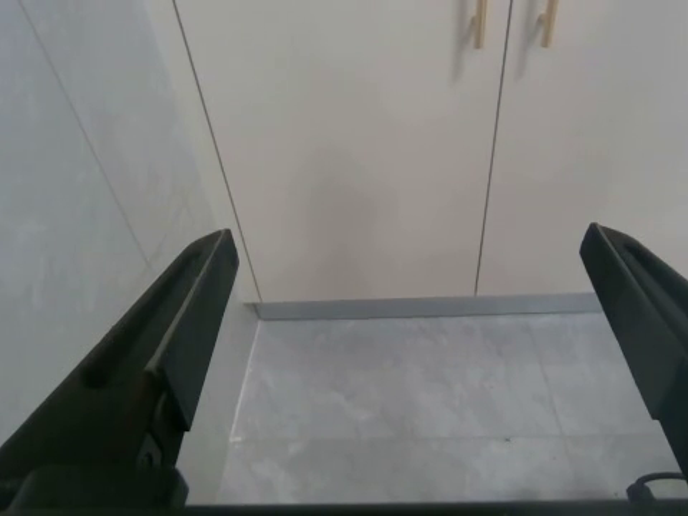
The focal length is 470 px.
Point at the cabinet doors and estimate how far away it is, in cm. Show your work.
Position in the image: (349, 144)
Edges: (220, 150), (492, 150)
Size in the image = 492 - 220 = 272 px
Real size ≈ 39.0 cm
Depth = focal length * real size / size in the image = 470 * 39.0 / 272 = 67.4 cm
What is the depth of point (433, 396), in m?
0.834
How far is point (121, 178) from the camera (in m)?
0.502
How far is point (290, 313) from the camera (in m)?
0.956
